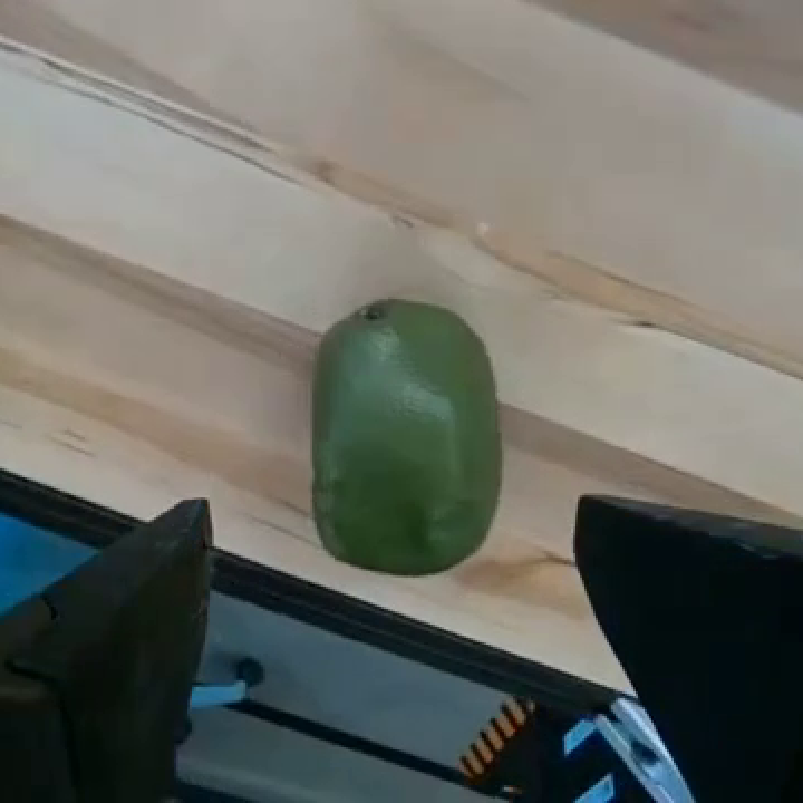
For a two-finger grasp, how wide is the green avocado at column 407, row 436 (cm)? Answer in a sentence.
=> Width-wise, the green avocado at column 407, row 436 comes in at 4.3 cm.
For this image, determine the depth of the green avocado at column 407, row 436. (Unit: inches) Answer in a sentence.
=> From where the picture was taken, the green avocado at column 407, row 436 is about 6.0 in away.
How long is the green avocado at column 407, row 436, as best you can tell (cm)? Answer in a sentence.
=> The true length of the green avocado at column 407, row 436, not its pixel size, is 6.4 cm.
